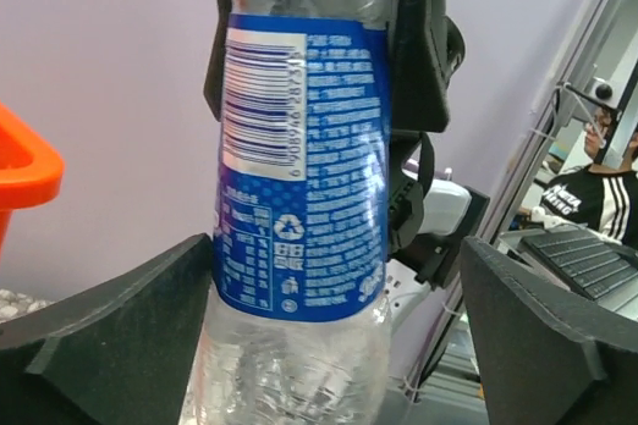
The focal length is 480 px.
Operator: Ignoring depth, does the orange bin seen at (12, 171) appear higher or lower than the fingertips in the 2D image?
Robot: In the 2D image, the orange bin seen at (12, 171) appears higher than the fingertips.
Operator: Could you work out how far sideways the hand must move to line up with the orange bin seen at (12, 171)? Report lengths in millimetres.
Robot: Close to 195 millimetres to the left.
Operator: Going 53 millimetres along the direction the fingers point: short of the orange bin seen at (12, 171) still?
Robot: yes
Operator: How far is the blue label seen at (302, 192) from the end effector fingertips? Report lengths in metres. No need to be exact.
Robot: 0.04 metres from the fingertips.
